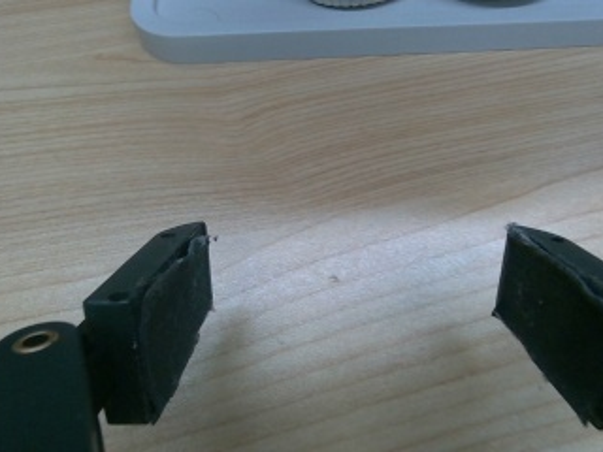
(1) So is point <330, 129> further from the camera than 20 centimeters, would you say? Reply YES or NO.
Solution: NO
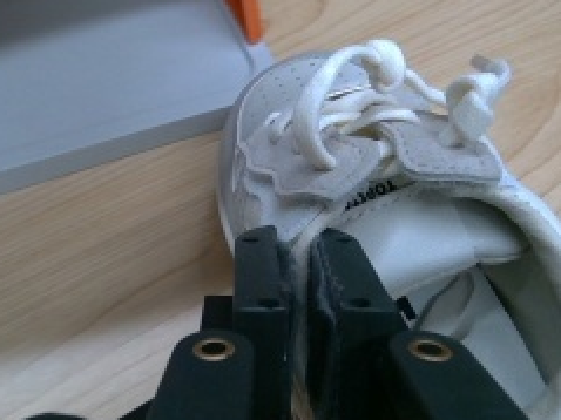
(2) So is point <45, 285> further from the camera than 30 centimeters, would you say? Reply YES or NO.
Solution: NO
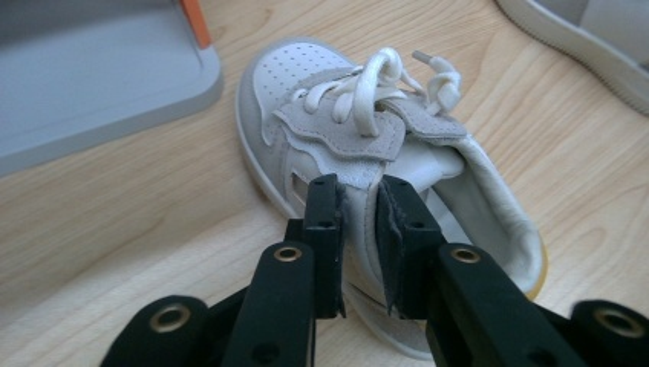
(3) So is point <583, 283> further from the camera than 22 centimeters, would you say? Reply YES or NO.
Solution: NO
